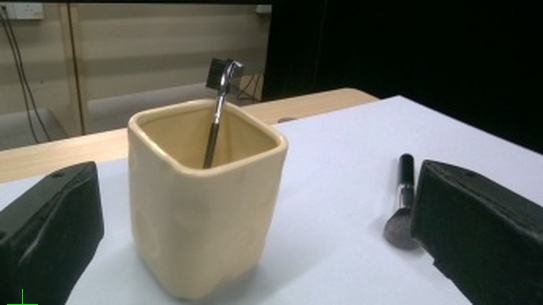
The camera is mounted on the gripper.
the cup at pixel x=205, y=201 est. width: 9.7 centimeters
